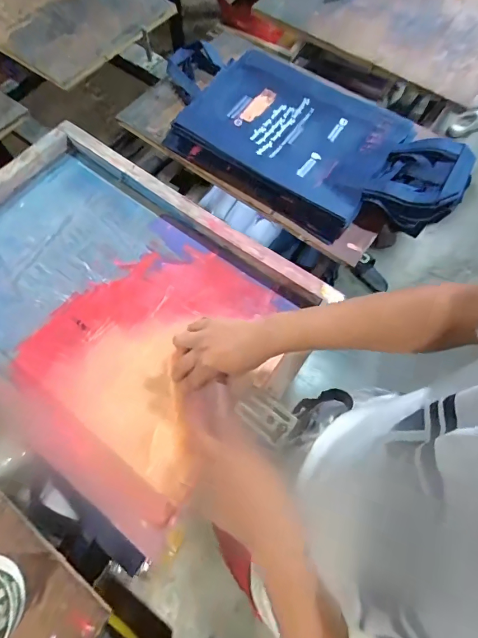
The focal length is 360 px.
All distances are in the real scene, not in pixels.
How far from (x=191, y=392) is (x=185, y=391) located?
0.01 metres

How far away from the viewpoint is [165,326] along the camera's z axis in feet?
1.98

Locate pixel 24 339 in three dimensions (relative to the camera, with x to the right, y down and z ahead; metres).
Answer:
(-0.356, 0.032, 0.597)

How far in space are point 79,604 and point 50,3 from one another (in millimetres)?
1347

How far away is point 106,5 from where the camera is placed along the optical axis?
0.90 meters

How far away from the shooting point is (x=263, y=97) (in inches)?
28.74

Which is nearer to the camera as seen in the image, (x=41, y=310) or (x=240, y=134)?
(x=41, y=310)

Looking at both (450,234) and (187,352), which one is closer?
(187,352)

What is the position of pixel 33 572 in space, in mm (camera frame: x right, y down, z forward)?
(-272, 333, 498)

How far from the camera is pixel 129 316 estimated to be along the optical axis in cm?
61.1

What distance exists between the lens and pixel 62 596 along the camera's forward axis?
49.2 cm

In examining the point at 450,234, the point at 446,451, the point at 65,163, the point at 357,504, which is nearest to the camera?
the point at 446,451

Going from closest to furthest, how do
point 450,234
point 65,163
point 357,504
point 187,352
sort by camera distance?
1. point 357,504
2. point 187,352
3. point 65,163
4. point 450,234

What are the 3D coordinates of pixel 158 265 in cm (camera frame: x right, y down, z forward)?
(-14.6, -9.8, 64.6)

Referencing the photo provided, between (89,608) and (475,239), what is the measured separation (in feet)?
6.65

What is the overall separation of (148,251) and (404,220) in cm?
46.6

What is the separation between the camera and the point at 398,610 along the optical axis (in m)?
0.27

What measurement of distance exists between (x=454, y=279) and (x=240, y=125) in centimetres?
143.7

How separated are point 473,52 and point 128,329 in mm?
1117

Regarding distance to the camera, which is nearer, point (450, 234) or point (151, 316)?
point (151, 316)

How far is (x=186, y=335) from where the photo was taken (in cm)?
50.1

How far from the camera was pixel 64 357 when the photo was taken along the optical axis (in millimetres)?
584

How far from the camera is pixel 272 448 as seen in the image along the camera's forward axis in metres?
0.50
